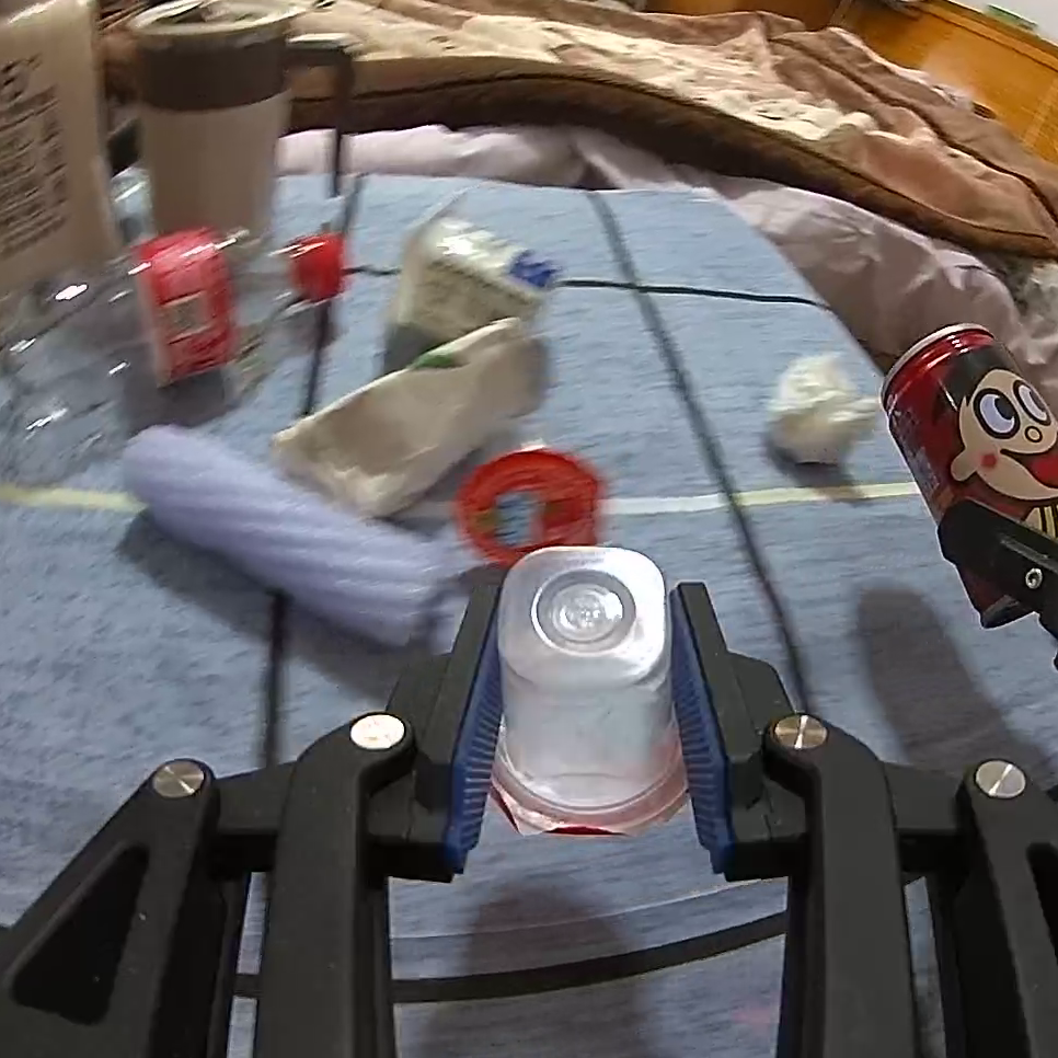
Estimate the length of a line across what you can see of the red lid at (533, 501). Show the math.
True size ≈ 4.6 cm
Endpoints: (455, 522), (602, 484)
Size in pixels = √((602 - 455)² + (522 - 484)²) = 152 px
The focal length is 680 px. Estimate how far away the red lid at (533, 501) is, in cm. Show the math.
Depth = focal length · true size / size in pixels = 680 · 4.6 / 152 = 20.6 cm
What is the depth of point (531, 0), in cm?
152.1
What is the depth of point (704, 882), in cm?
14.8
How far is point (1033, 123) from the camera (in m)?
1.24
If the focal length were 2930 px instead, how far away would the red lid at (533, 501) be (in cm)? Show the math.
Depth = focal length · true size / size in pixels = 2930 · 4.6 / 152 = 88.7 cm
